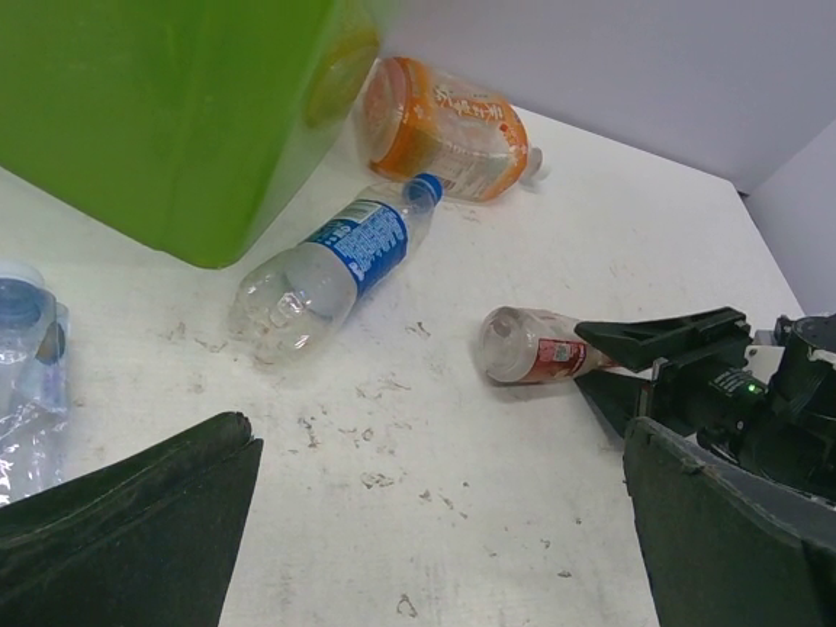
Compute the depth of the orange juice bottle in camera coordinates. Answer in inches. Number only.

21.1

